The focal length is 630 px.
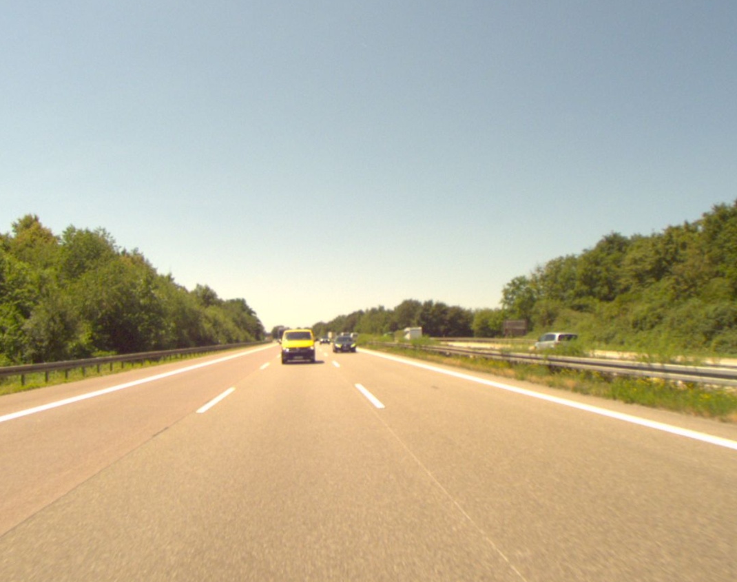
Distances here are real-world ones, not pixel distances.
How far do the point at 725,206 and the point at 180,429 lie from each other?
65387 mm

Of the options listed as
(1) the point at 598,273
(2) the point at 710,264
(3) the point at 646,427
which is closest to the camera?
(3) the point at 646,427

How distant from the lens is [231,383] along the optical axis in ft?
68.8

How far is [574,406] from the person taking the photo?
13.6m

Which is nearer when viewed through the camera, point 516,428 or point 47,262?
point 516,428

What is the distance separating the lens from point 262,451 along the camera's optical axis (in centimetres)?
872

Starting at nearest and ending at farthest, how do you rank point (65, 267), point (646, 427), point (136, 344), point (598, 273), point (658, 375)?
point (646, 427), point (658, 375), point (136, 344), point (65, 267), point (598, 273)

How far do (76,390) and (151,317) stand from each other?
96.2 ft

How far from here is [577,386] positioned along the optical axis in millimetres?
17385

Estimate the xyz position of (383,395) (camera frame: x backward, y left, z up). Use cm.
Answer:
(-1630, -26, -277)

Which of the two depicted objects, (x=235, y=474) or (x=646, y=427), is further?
(x=646, y=427)

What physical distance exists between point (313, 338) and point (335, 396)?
22.1 m

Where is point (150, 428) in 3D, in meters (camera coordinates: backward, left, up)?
(-11.01, 4.09, -2.56)

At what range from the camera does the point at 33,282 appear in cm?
3921

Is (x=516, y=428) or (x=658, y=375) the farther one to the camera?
(x=658, y=375)

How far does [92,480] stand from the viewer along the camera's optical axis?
6.93 m

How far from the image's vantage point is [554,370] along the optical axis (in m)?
21.3

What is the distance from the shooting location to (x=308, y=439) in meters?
9.70

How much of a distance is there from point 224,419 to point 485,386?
887 centimetres

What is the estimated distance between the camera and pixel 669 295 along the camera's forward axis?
199 ft

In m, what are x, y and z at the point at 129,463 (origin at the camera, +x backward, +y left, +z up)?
(-7.95, 3.27, -2.32)

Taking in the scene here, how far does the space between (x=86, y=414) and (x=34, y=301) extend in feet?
98.6

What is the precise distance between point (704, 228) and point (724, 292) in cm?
1496
